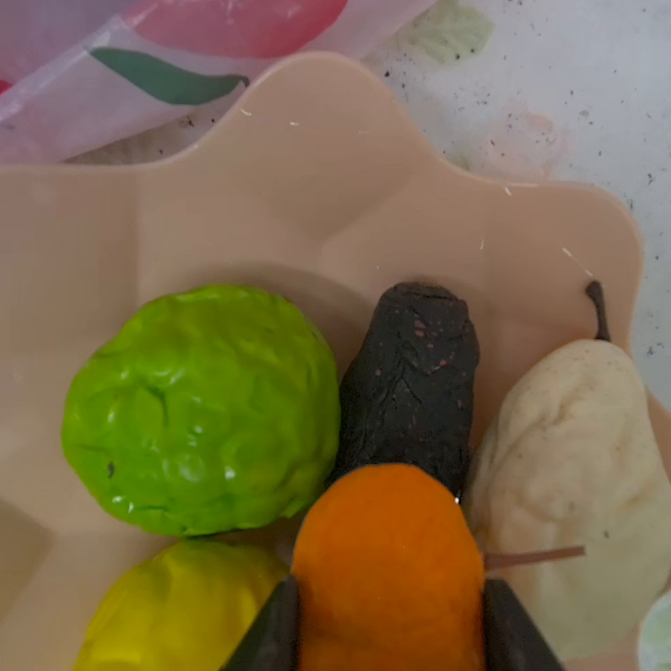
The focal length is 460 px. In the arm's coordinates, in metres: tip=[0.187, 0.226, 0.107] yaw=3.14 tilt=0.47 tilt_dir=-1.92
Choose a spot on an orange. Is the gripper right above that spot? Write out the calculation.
Orange: at (388, 533)
Spot straight below the gripper: (384, 607)
Gap right in the image ≈ 0.000 m
Gap up in the image ≈ 0.017 m
Image right, in the arm's axes = (cos(yaw), sin(yaw)) = (cos(3.14), sin(3.14)) = (-1.000, 0.002)
Image up, in the arm's axes = (-sin(yaw), cos(yaw)) = (-0.002, -1.000)
Move = gap right × image right + gap up × image up = 0.000 × (-1.000, 0.002) + 0.017 × (-0.002, -1.000) = (0.000, -0.017) m
Goal = tip + move = (0.187, 0.226) + (0.000, -0.017) = (0.187, 0.209) m
Distance to move = √(0.000² + (-0.017)²) = 0.017 m
Lined up (within 0.02 m)? 0.017 < 0.02, so yes
